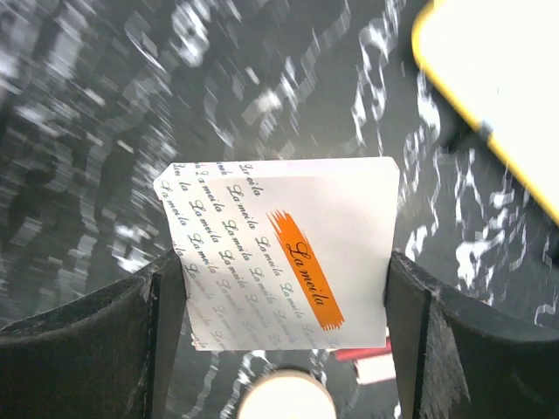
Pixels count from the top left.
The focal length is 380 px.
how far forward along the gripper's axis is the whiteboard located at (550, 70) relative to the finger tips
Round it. 0.16 metres
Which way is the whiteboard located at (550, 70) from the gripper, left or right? Right
